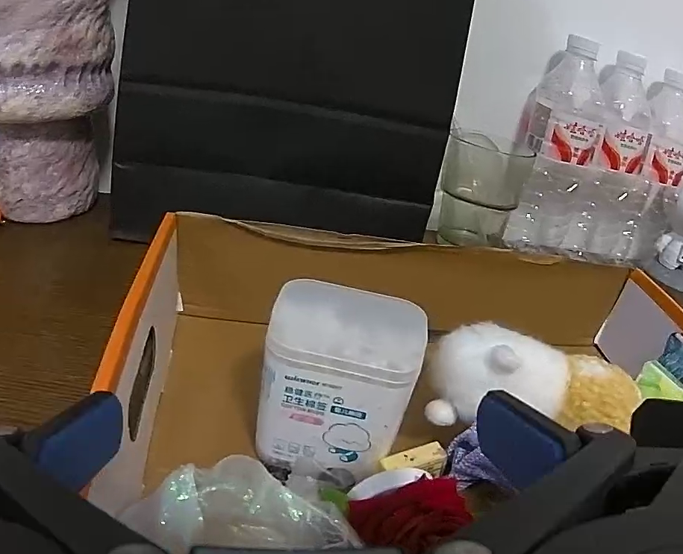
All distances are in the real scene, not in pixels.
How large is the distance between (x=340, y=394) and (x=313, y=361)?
1.9cm

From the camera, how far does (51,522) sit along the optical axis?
0.063 meters

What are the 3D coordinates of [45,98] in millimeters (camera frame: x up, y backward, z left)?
(137, -368, 225)

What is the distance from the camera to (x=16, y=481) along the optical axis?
7.2 cm

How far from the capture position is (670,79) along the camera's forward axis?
1.602 ft

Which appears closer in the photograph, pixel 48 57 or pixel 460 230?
pixel 48 57

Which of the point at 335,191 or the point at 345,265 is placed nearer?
the point at 345,265

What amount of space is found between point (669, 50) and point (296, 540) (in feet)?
1.986

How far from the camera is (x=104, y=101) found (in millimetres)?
415

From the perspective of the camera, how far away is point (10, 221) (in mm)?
422

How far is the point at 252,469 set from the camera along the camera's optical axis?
6.81 inches

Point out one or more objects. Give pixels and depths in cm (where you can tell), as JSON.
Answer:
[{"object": "crinkled clear bag", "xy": [230, 505]}, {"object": "black paper bag", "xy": [304, 58], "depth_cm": 38.5}, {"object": "orange-rimmed cardboard box", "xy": [148, 282], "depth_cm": 24.9}, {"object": "white plastic jar", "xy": [342, 364], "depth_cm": 22.2}]

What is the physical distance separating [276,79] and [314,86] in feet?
0.094

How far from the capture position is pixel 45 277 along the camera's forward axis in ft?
1.184

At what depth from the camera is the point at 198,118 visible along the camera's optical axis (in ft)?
1.308

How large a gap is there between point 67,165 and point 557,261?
15.45 inches

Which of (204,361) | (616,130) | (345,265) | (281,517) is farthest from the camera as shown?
(616,130)

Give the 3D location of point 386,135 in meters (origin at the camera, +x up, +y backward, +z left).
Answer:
(0.107, -0.411, -0.035)
